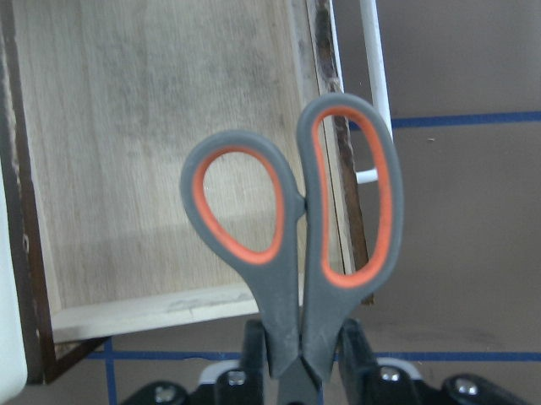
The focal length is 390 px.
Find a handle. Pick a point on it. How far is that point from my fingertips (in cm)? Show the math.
Where the fingertips would meet: at (301, 344), depth: about 16.0 cm
Handle: at (333, 294), depth: about 14.4 cm
Ahead = object depth - fingertip depth = 14.4 - 16.0 = -1.6 cm
Right of the fingertips: about 1.0 cm
Down from the fingertips: about -2.4 cm
Total distance = sqrt(ahead^2 + right^2 + down^2) = sqrt((-1.6)^2 + 1.0^2 + (-2.4)^2) = 3.1 cm
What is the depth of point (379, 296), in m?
0.413
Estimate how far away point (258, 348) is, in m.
0.134
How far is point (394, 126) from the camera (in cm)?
39.8
